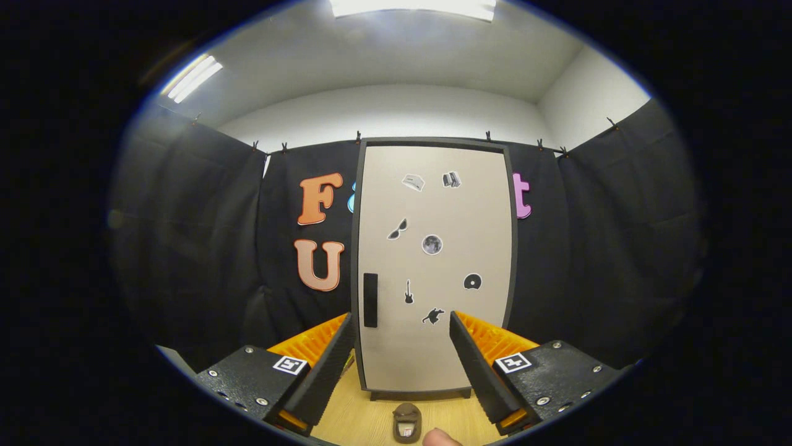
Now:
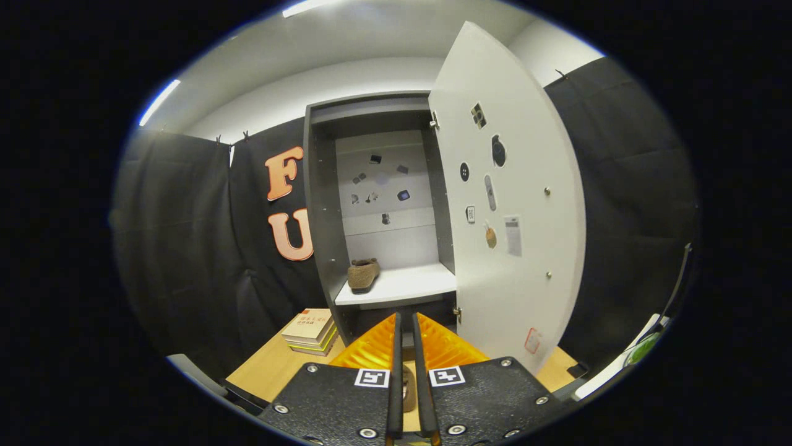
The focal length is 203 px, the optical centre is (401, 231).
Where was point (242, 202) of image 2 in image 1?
[271, 214]
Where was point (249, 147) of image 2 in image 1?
[285, 161]
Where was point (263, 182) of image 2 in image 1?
[295, 203]
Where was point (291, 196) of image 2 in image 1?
[323, 225]
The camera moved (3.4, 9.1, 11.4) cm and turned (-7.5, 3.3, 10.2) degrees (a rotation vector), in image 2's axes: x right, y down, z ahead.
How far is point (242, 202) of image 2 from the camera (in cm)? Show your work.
In image 1: (271, 214)
Lens distortion: too large to triangulate
Depth by eye ~ 91.6 cm
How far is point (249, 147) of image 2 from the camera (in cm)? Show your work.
In image 1: (285, 161)
Lens distortion: too large to triangulate
Depth by eye ~ 93.3 cm
